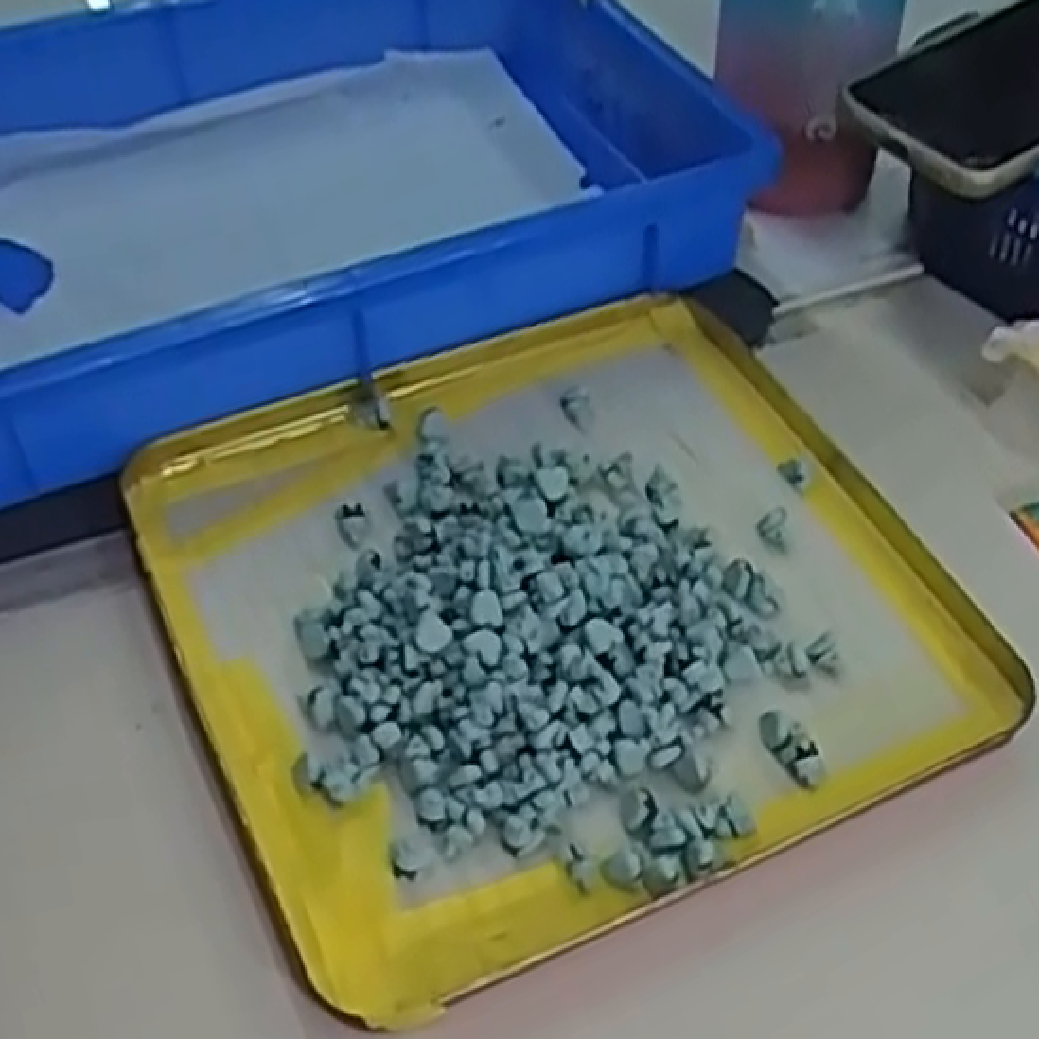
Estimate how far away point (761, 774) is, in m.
0.45
